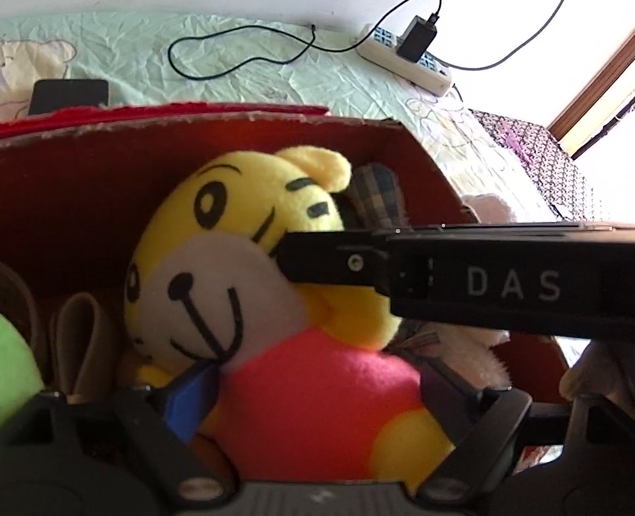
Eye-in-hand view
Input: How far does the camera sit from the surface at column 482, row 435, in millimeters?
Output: Around 76 millimeters.
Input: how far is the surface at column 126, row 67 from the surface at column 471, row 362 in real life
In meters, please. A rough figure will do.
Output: Around 0.40 meters, point to point.
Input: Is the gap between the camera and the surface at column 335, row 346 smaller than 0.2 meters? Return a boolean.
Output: True
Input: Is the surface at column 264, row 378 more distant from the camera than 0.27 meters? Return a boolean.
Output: False
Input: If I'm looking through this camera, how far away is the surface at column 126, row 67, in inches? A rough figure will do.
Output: About 14 inches.
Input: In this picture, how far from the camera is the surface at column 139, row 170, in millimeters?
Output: Around 167 millimeters.
